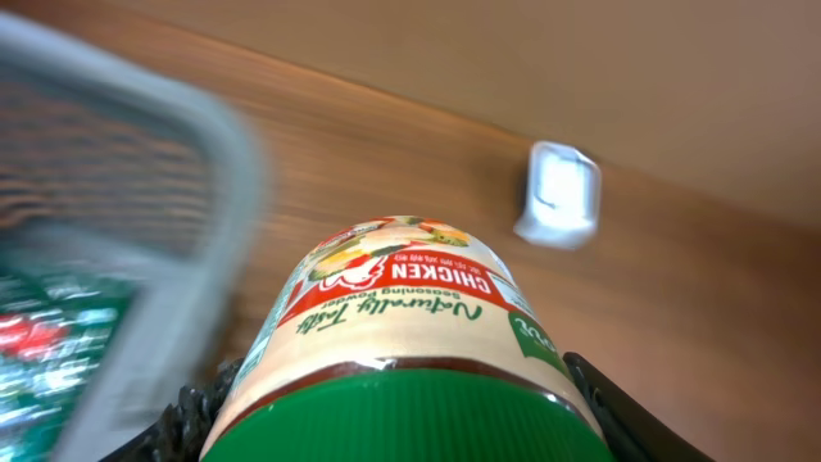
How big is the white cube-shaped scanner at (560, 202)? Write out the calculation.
Physical span ≈ 14.3 cm
Edges: (552, 245), (572, 148)
Apparent span = √((572 − 552)² + (245 − 148)²) = 99 px
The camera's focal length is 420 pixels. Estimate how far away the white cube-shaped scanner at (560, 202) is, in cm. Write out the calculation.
Depth = focal length × physical span / apparent span = 420 × 14.3 / 99 = 60.7 cm
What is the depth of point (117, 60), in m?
0.562
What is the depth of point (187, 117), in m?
0.557
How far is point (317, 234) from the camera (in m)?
0.540
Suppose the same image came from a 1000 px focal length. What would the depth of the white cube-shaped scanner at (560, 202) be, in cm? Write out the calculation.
Depth = focal length × physical span / apparent span = 1000 × 14.3 / 99 = 144.4 cm
